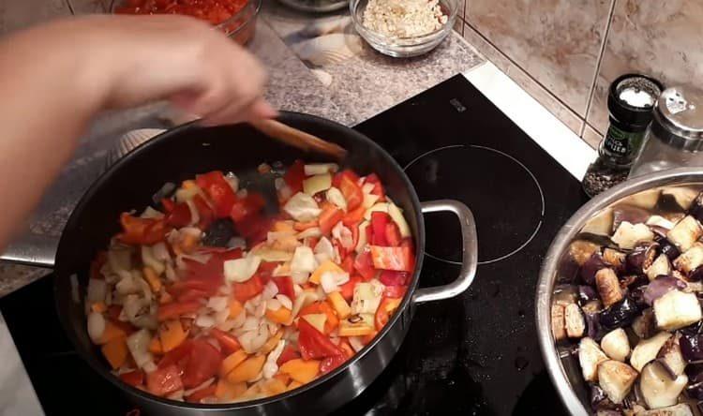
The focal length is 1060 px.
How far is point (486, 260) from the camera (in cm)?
95.2
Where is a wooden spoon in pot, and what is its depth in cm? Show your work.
Pixel: (298, 138)
Edge pixels: (251, 122), (345, 155)
Size in pixels = sqrt((345 - 251)^2 + (155 - 122)^2) = 100 px
Real size: about 9.1 cm
Depth = focal length * real size / size in pixels = 1060 * 9.1 / 100 = 96.5 cm
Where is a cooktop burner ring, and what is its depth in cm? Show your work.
Pixel: (517, 163)
Edge pixels: (444, 146), (527, 244)
Size in pixels = sqrt((527 - 444)^2 + (244 - 146)^2) = 128 px
Real size: about 11.6 cm
Depth = focal length * real size / size in pixels = 1060 * 11.6 / 128 = 96.1 cm
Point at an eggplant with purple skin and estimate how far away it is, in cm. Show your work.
Pixel: (620, 314)
Edge pixels: (600, 323), (637, 305)
Size in pixels = sqrt((637 - 600)^2 + (323 - 305)^2) = 41 px
Real size: about 3.2 cm
Depth = focal length * real size / size in pixels = 1060 * 3.2 / 41 = 82.7 cm
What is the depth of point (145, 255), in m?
0.97
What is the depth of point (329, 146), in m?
0.97
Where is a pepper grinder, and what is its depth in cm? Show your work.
Pixel: (622, 130)
Edge pixels: (591, 197), (644, 75)
Size in pixels = sqrt((644 - 591)^2 + (197 - 75)^2) = 133 px
Real size: about 11.3 cm
Depth = focal length * real size / size in pixels = 1060 * 11.3 / 133 = 90.1 cm
